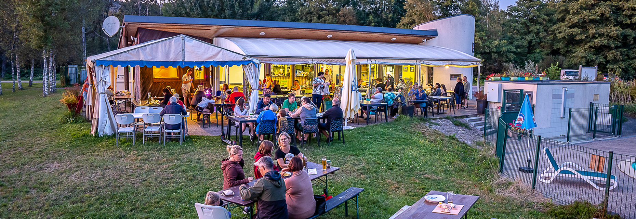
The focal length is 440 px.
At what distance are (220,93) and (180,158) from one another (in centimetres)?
558

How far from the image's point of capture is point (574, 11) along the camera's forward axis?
3309 centimetres

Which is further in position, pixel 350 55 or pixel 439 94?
pixel 439 94

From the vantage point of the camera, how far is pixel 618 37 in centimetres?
3200

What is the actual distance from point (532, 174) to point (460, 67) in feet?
41.1

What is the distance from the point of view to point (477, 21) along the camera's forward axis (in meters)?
32.8

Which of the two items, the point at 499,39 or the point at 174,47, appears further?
the point at 499,39

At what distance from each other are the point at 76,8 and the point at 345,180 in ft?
76.4

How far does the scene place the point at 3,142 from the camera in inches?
394

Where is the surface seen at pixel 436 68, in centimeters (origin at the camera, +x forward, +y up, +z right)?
(2116, 195, 569)

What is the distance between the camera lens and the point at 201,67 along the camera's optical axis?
725 inches

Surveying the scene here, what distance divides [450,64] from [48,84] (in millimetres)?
22369

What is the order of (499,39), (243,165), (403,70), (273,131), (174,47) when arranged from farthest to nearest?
(499,39) > (403,70) > (174,47) > (273,131) > (243,165)

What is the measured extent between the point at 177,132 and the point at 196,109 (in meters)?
2.64

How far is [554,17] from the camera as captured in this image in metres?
35.0

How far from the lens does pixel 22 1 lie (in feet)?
68.6

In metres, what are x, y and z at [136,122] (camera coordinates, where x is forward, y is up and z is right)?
(10.00, -0.29, -4.13)

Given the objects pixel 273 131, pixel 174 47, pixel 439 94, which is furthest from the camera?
pixel 439 94

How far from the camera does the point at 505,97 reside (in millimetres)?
14508

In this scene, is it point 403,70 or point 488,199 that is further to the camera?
point 403,70

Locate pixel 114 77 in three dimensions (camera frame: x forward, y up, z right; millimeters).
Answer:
(14500, 1067, -6721)

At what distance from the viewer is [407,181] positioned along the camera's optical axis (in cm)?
732

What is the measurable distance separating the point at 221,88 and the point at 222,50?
369cm
